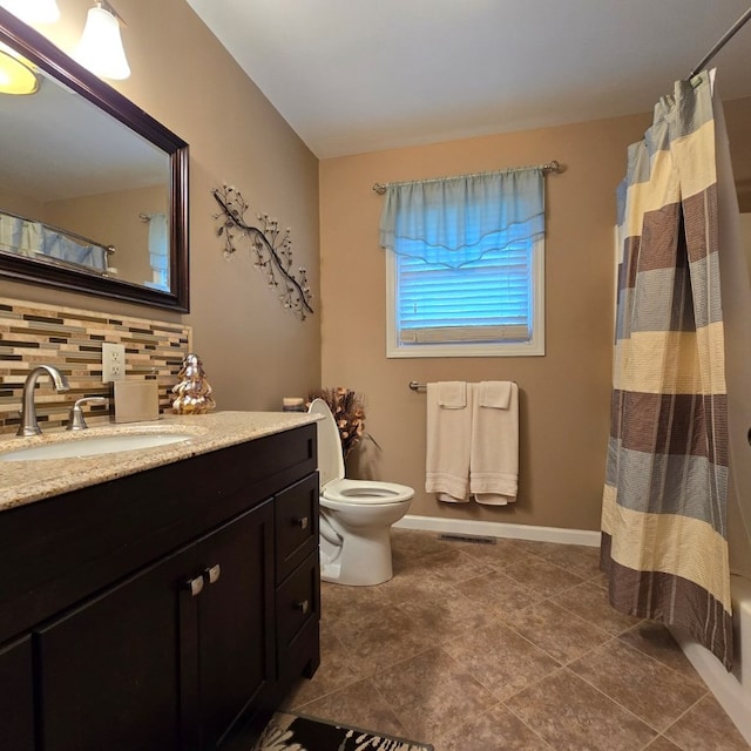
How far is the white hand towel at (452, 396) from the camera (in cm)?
246.7
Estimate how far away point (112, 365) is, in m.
1.23
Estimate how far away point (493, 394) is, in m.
2.40
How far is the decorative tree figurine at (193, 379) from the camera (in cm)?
143.2
